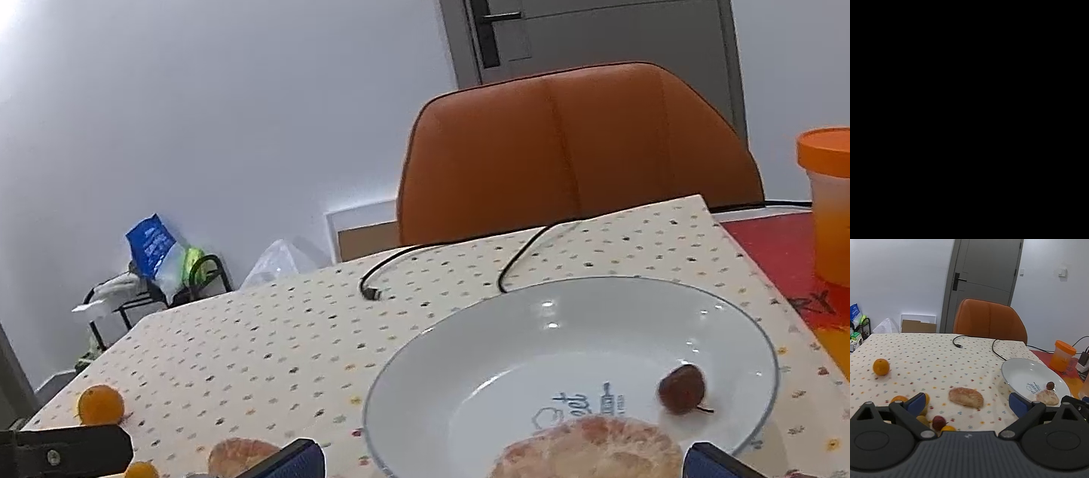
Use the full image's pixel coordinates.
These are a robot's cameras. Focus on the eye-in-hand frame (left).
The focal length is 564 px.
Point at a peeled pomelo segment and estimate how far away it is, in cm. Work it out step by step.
Pixel: (584, 465)
Endpoints: (487, 477), (678, 447)
Apparent size = √((678 - 487)² + (477 - 447)²) = 193 px
True size ≈ 8.3 cm
Distance = focal length × true size / apparent size = 564 × 8.3 / 193 = 24.3 cm
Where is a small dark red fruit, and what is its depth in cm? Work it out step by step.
Pixel: (683, 390)
Endpoints: (675, 367), (688, 414)
Apparent size = √((688 - 675)² + (414 - 367)²) = 49 px
True size ≈ 2.3 cm
Distance = focal length × true size / apparent size = 564 × 2.3 / 49 = 26.5 cm
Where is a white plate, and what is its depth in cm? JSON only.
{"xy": [454, 356], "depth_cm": 33.6}
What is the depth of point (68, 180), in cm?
176.6
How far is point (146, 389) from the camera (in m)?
0.435
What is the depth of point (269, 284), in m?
0.615
